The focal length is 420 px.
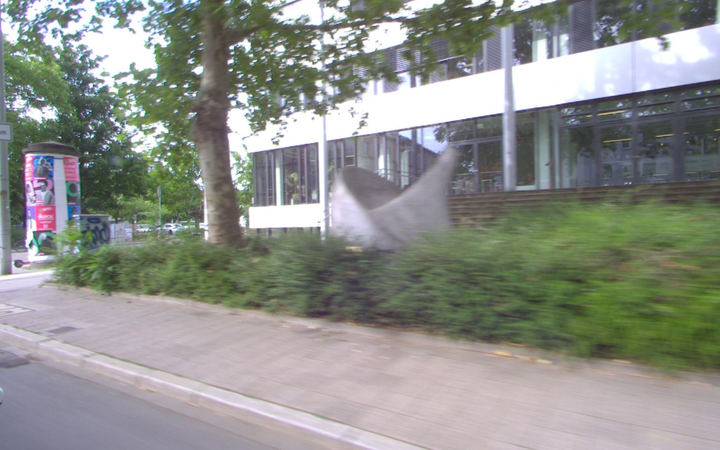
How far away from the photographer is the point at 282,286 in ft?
20.1

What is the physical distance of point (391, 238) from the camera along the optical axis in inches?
226

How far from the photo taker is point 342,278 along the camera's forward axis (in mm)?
5226

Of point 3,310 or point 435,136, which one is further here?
point 435,136

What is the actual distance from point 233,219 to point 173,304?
1.70 m

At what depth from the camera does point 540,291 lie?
398 cm

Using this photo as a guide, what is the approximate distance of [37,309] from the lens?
7.65 metres

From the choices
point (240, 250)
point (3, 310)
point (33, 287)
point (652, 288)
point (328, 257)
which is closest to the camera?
point (652, 288)

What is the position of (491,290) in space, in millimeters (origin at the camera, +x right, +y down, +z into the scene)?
(1350, 649, 4296)

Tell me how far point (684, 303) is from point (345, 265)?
11.4 feet

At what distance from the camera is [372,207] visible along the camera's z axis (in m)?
7.34

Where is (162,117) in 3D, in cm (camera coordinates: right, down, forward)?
(-331, -175, 730)

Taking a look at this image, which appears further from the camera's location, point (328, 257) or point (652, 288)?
point (328, 257)

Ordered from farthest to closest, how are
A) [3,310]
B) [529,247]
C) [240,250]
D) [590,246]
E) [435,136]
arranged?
[435,136] > [3,310] > [240,250] > [529,247] > [590,246]

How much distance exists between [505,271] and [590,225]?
51.0 inches

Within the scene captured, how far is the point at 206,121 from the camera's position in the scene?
24.1 ft

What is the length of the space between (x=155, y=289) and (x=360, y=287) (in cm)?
473

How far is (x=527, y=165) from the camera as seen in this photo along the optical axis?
24290mm

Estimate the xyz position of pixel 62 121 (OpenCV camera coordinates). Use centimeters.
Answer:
(-2238, -750, 3306)

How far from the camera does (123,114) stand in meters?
7.16

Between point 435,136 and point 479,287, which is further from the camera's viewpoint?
point 435,136

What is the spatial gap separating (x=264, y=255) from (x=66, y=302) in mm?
3808

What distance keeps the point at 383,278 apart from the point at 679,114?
14.1 m
